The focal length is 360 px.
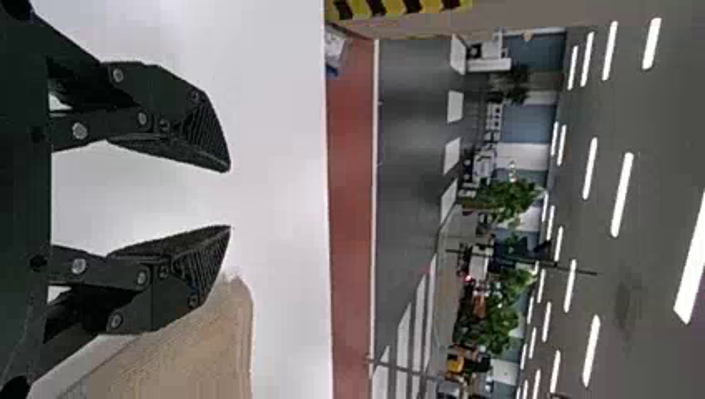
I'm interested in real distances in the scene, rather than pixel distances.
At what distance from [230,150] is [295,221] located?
0.131m

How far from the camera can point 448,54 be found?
18.894 ft

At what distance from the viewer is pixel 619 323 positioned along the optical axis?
4.832 m

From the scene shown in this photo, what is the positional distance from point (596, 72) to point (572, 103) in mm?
2098

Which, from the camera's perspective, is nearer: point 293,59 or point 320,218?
point 293,59

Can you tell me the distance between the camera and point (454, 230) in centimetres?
776.0

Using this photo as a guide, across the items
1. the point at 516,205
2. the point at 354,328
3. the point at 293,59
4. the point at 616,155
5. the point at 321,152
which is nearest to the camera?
the point at 293,59

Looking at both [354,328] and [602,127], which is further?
[602,127]

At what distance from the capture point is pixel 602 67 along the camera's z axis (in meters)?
7.048

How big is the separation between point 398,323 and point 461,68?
5.245 m

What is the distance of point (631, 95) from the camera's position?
5.385 meters

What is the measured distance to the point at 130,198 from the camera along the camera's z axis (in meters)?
0.228

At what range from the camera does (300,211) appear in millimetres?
418

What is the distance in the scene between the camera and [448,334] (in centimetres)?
830.1

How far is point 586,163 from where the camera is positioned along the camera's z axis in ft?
24.739

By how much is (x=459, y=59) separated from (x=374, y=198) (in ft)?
15.907

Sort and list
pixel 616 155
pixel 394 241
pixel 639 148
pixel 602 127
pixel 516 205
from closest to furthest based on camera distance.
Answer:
1. pixel 394 241
2. pixel 639 148
3. pixel 616 155
4. pixel 602 127
5. pixel 516 205

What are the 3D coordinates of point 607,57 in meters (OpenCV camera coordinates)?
(4.835, -2.669, 6.758)

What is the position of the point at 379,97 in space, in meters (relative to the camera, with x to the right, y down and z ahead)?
(0.235, -0.869, 3.105)

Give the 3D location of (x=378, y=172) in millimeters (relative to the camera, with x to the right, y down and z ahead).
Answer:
(231, -234, 3263)

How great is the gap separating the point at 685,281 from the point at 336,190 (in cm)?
331.5

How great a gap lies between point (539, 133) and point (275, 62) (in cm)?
1384.4

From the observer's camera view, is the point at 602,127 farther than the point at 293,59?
Yes
